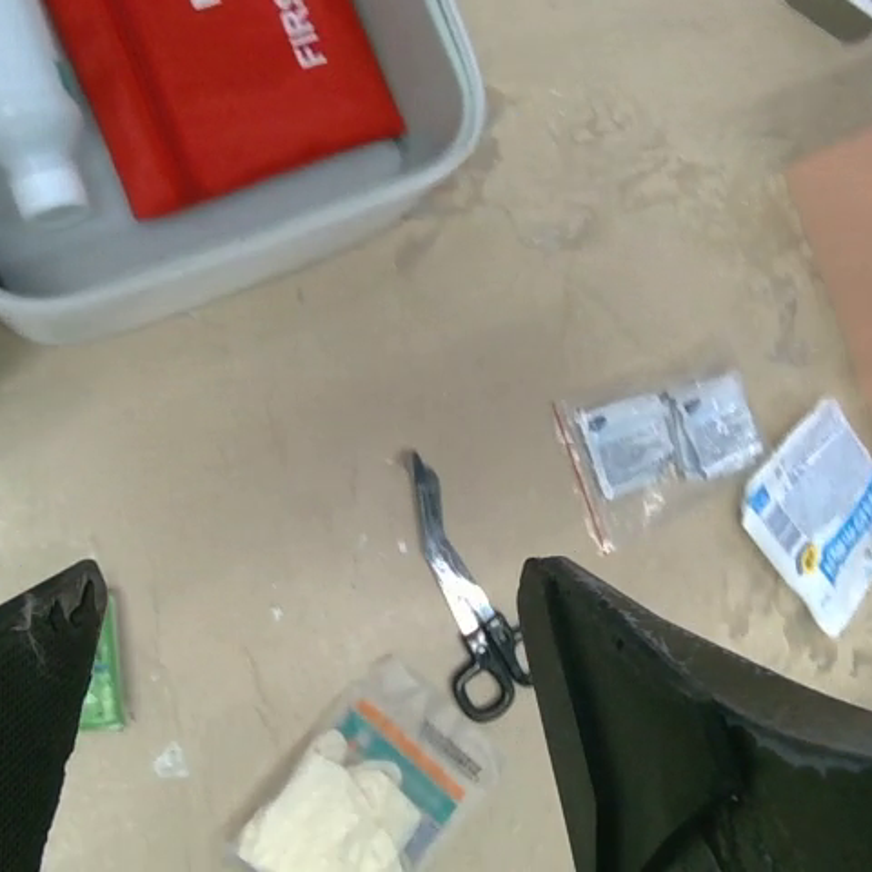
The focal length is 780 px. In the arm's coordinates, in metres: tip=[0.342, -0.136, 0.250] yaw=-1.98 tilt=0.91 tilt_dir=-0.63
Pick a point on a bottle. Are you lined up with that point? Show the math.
Bottle: at (20, 109)
Going straight down, the gripper lands at: (216, 519)
Offset right in the image: about -0.084 m
Offset up in the image: about 0.165 m
Image right, in the arm's axes = (cos(yaw), sin(yaw)) = (cos(-1.98), sin(-1.98)) = (-0.398, -0.917)
Image up, in the arm's axes = (-sin(yaw), cos(yaw)) = (0.917, -0.398)
Move = offset right * image right + offset up * image up = -0.084 * (-0.398, -0.917) + 0.165 * (0.917, -0.398) = (0.185, 0.011) m
Goal = tip + move = (0.342, -0.136) + (0.185, 0.011) = (0.527, -0.125) m
Distance to move = sqrt(0.185^2 + 0.011^2) = 0.185 m
Lined up (within 0.02 m)? 0.185 >= 0.02, so no
